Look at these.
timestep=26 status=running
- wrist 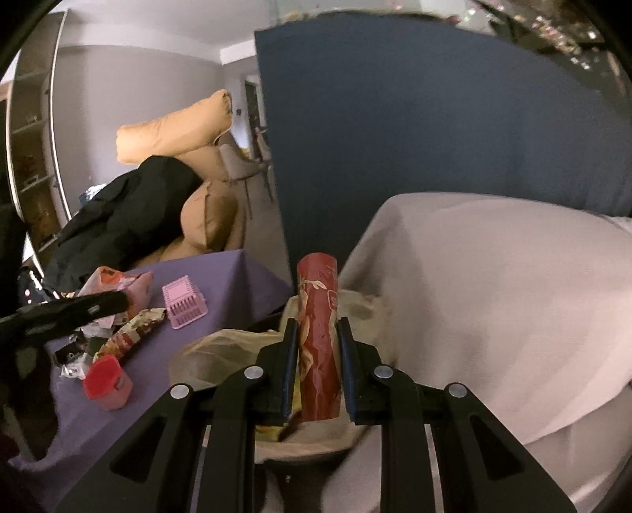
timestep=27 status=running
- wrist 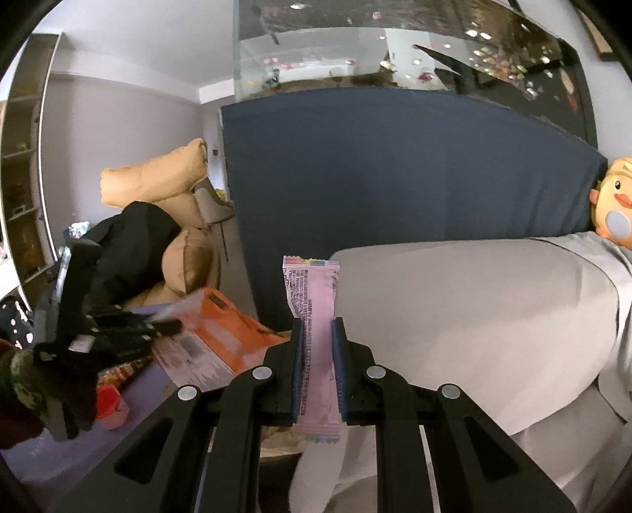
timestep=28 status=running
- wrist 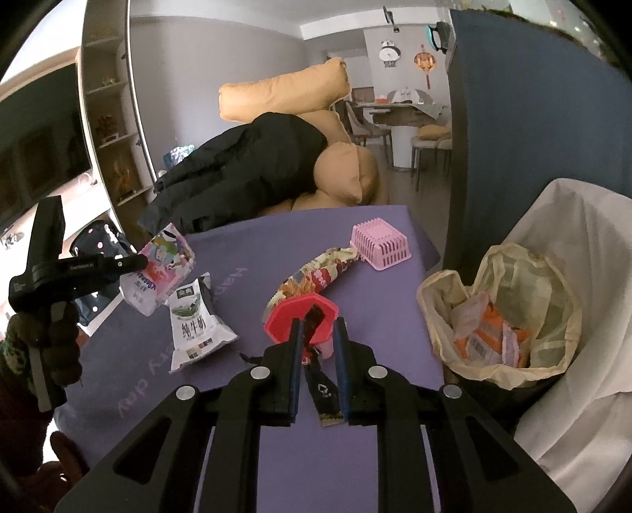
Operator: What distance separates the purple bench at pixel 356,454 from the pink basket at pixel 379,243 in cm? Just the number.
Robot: 23.8
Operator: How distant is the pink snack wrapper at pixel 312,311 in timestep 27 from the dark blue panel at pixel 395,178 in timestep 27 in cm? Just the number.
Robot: 31.4
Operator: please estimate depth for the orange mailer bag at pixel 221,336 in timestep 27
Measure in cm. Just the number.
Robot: 25.6
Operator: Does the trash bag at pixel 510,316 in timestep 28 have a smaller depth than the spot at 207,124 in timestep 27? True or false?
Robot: True
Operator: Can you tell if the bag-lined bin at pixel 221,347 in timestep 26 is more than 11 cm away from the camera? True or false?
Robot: True
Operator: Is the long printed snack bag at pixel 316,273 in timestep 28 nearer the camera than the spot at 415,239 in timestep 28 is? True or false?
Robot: True
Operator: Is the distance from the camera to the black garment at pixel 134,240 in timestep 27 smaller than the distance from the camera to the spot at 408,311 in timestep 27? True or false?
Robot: False
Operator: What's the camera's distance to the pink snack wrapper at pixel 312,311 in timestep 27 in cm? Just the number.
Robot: 12.2
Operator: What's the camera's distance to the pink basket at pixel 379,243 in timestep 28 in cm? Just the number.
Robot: 30.0
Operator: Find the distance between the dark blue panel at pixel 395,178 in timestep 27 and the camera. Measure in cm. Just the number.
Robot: 35.8
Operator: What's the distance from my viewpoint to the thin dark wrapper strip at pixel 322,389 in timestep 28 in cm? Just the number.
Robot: 16.0
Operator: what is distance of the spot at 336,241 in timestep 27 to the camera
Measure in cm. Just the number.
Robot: 40.7
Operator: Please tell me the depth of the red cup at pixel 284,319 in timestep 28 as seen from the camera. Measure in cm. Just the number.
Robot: 23.3
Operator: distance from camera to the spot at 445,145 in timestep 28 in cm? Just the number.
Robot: 164.0
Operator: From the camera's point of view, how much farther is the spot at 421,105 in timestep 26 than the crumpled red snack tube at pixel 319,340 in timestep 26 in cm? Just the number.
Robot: 14.6
